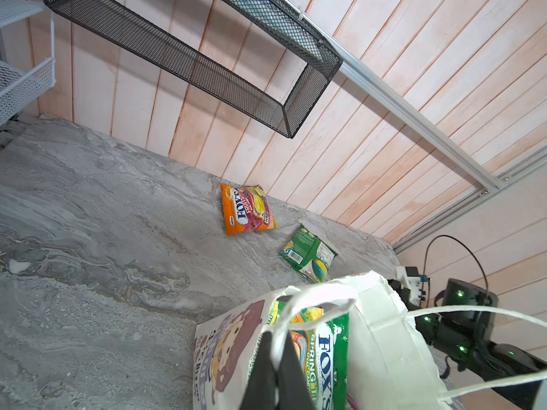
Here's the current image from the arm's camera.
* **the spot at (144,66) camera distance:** 437 mm
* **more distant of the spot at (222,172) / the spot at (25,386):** the spot at (222,172)
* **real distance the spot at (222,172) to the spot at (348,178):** 369 mm
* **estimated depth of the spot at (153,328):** 349 mm
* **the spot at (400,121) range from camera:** 576 mm
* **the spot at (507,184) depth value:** 703 mm
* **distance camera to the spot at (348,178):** 689 mm
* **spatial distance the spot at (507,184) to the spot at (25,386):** 1127 mm
